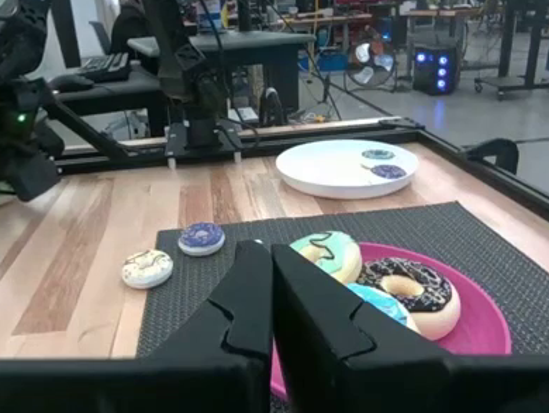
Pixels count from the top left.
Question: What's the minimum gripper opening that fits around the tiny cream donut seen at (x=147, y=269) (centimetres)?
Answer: 5 centimetres.

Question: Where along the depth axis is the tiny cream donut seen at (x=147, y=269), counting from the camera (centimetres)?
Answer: 43 centimetres.

